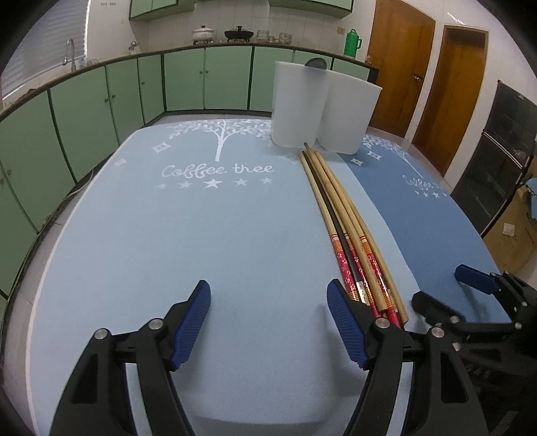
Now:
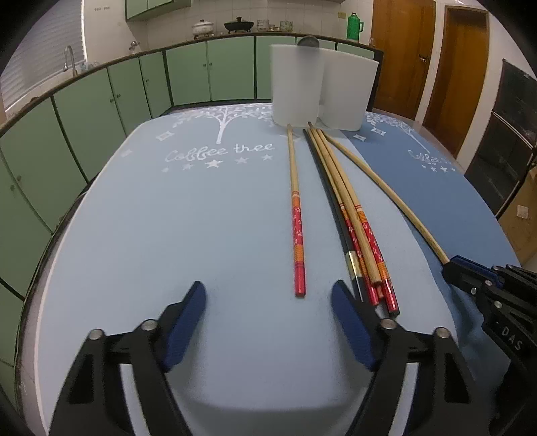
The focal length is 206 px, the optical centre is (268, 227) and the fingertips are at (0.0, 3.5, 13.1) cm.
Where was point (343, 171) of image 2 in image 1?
[345, 200]
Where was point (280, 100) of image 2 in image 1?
[280, 120]
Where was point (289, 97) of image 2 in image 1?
[291, 119]
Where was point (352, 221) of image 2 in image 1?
[358, 251]
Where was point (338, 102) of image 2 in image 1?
[339, 125]
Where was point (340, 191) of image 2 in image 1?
[343, 220]
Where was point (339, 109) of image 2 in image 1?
[339, 132]
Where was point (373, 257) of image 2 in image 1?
[379, 287]
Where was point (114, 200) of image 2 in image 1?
[108, 212]
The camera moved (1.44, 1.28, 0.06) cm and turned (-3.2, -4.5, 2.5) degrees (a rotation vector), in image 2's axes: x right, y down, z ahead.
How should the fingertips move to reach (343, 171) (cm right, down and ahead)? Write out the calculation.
Match in image 1: (345, 200)
Lens distortion: too large to triangulate
Estimated depth: about 18.8 cm
Right of the camera: about 7.4 cm
Down from the camera: about -5.5 cm
Offset = (right, down, depth) - fingertips = (7.4, -5.5, 18.8) - (0.0, 3.5, 13.1) = (7.4, -9.0, 5.7) cm
If I closed now, would that point be between the fingertips? no
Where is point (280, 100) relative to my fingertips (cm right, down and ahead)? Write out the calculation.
Match in image 1: (280, 120)
Lens distortion: significant, but it mostly cancels in the depth
Without the rotation = (280, 120) rotated by (3.2, 4.5, -2.5) degrees = (292, 103)
Disparity in x = 292 - 280 = 12 px
Pixels from centre = 292 - 268 = 24 px
Depth = (focal length * move right - pixels from centre * move ahead) / disparity = (206 * 1.44 - 24 * 0.06) / 12 = (296.64 - 1.44) / 12 = 295.2 / 12 = 24.6 cm
Right of the camera: about 1.6 cm
Down from the camera: about -17.7 cm
Offset = (right, down, depth) - fingertips = (1.6, -17.7, 24.6) - (0.0, 3.5, 13.1) = (1.6, -21.2, 11.5) cm
If I closed now, would that point be between the fingertips? no
